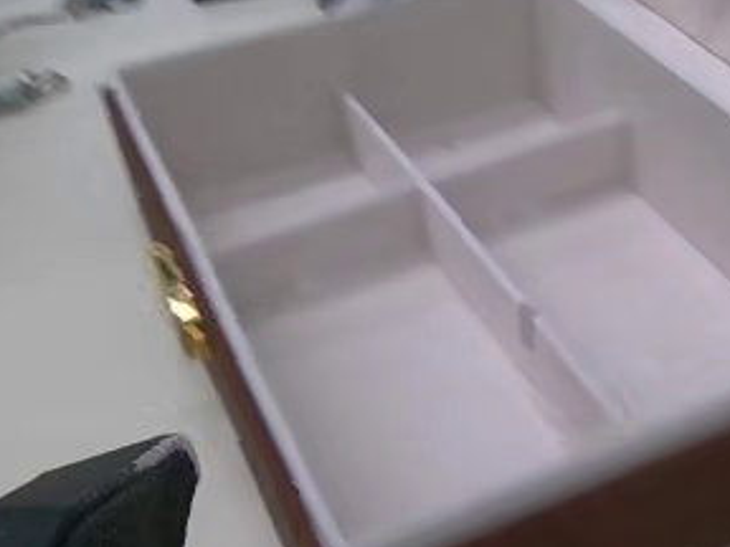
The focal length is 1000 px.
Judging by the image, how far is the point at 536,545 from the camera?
7.89 inches

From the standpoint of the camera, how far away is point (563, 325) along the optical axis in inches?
11.81

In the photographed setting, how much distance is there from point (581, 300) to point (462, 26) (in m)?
0.12

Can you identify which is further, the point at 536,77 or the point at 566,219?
the point at 536,77

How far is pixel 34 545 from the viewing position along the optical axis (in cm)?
7.1

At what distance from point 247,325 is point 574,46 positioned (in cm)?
15.6

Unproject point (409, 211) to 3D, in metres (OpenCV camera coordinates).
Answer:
(0.015, -0.019, 0.323)

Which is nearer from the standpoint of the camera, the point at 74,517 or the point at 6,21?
the point at 74,517

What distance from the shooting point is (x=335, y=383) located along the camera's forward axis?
0.29 metres

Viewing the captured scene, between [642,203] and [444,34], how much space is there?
9.8cm

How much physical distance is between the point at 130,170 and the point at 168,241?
0.07 metres

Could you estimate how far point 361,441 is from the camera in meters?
0.27

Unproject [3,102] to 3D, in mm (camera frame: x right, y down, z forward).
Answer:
(-155, -72, 454)

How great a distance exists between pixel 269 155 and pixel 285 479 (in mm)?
182

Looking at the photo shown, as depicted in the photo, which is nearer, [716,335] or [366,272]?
[716,335]

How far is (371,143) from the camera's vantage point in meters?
0.36

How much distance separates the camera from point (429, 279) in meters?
0.32

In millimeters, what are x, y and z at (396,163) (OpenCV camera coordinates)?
(11, -36, 341)

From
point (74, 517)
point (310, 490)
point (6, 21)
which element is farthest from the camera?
point (6, 21)

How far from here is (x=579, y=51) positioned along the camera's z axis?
360 millimetres

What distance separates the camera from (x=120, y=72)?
1.127 ft

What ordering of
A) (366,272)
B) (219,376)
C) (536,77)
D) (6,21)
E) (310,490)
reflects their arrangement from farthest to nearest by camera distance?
1. (6,21)
2. (536,77)
3. (366,272)
4. (219,376)
5. (310,490)
